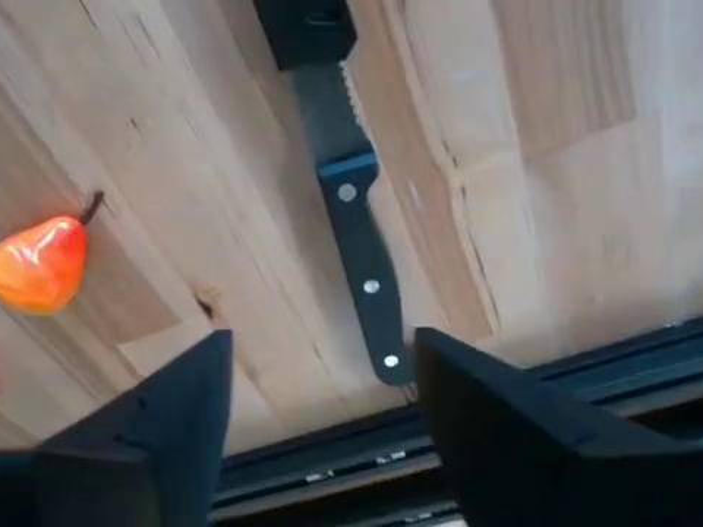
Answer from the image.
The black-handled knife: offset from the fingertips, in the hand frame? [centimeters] Expressed in the hand's own frame, the displacement to the black-handled knife is 1 centimeter to the right, 1 centimeter up and 6 centimeters forward.
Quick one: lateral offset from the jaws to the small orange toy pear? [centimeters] The horizontal offset in the image from the tool tip to the small orange toy pear is 10 centimeters to the left.
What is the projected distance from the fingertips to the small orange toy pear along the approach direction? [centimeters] The along-axis distance from the fingertips to the small orange toy pear works out to 5 centimeters.
